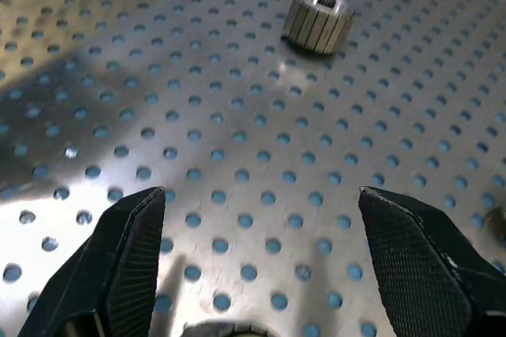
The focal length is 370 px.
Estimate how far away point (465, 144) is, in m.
0.191
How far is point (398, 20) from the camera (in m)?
0.249
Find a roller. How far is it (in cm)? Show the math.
Location: (321, 21)
Endpoints: (290, 8), (346, 33)
Size in the image = √((346 - 290)² + (33 - 8)²) = 61 px
Real size ≈ 3.5 cm
Distance from the camera = focal length × real size / size in the image = 370 × 3.5 / 61 = 21.2 cm
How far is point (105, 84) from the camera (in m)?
0.180
